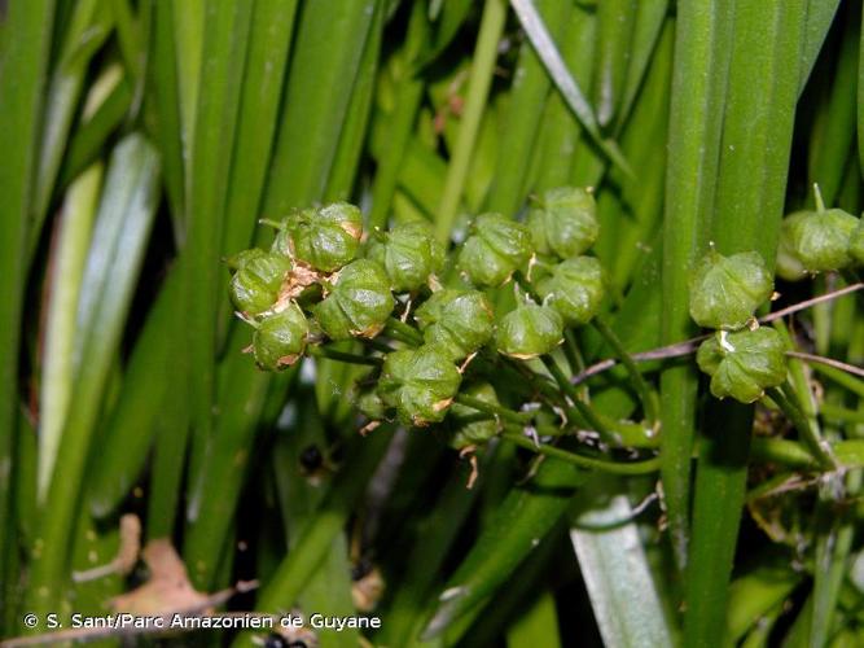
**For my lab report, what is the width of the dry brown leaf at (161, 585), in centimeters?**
Somewhere near 1.1 cm.

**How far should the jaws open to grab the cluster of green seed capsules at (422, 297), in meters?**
Just about 0.020 m.

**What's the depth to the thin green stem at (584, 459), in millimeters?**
I'd estimate 194 mm.

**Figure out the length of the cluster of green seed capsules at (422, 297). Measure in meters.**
close to 0.037 m

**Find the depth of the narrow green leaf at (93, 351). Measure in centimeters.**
Depth: 25.3 cm.

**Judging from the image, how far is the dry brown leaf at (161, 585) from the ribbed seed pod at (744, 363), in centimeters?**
Around 11.0 cm.

